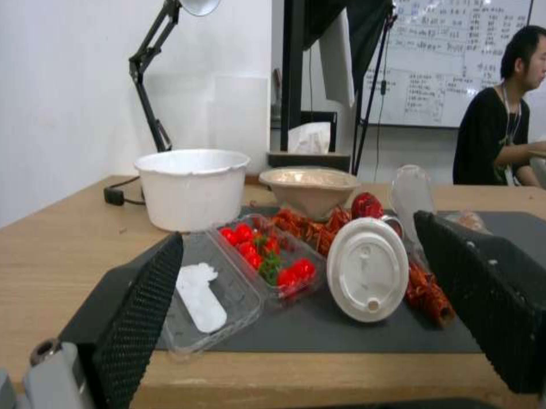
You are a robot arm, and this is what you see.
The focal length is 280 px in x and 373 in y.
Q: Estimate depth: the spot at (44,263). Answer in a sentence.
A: The camera sees the spot at (44,263) at a depth of 0.398 m.
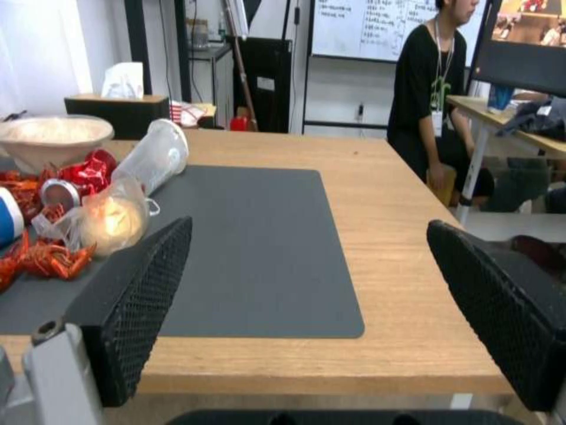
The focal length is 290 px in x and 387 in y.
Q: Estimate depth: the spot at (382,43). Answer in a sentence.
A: The camera sees the spot at (382,43) at a depth of 2.415 m.
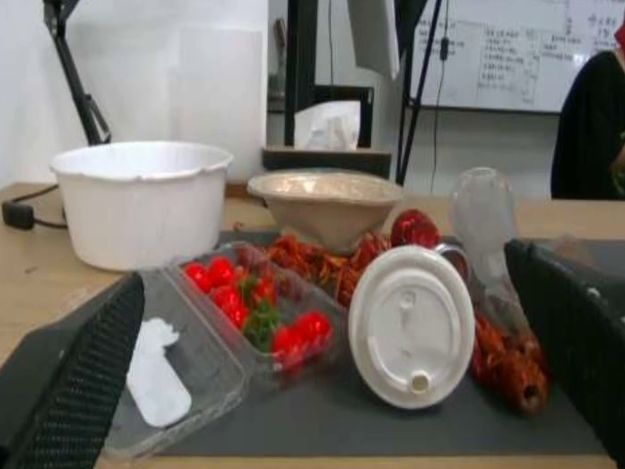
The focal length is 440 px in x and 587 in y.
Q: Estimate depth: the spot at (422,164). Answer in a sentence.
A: The camera sees the spot at (422,164) at a depth of 3.004 m.
